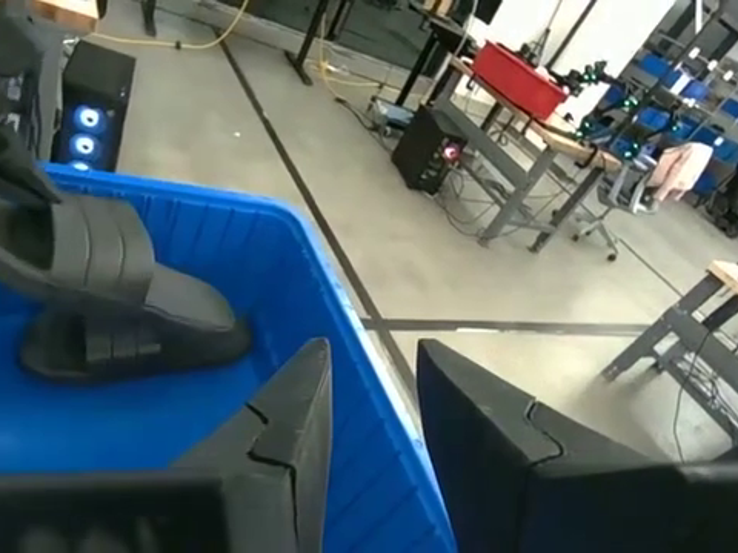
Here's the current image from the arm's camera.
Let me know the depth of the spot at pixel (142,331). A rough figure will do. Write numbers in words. fifty-five centimetres
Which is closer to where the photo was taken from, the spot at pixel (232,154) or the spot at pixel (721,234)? the spot at pixel (232,154)
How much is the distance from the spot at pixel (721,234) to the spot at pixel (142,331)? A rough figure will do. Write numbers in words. six hundred forty centimetres
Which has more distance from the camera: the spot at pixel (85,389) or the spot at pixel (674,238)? the spot at pixel (674,238)
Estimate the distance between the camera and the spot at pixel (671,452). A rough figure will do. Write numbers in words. two hundred sixty-one centimetres
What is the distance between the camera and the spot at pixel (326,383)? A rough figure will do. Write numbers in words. nine centimetres
